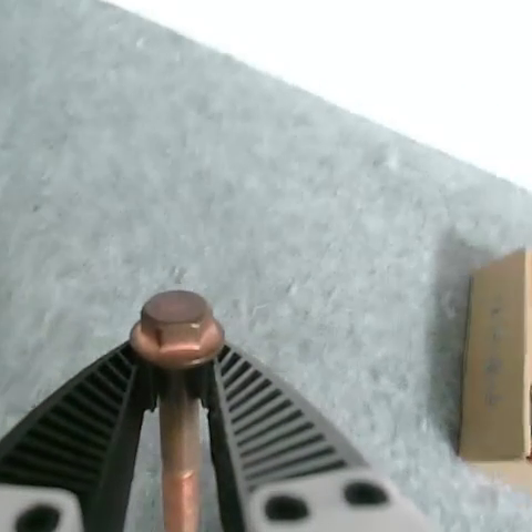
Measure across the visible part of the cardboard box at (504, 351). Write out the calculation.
True size ≈ 15.9 cm
Endpoints: (504, 256), (504, 480)
Size in pixels = 480 - 256 = 224 px
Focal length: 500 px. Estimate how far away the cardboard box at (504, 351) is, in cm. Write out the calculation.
Depth = focal length * true size / size in pixels = 500 * 15.9 / 224 = 35.5 cm
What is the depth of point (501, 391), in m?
0.328
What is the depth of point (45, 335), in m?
0.285
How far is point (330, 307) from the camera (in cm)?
35.4
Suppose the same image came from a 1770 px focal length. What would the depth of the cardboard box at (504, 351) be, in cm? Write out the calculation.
Depth = focal length * true size / size in pixels = 1770 * 15.9 / 224 = 125.6 cm
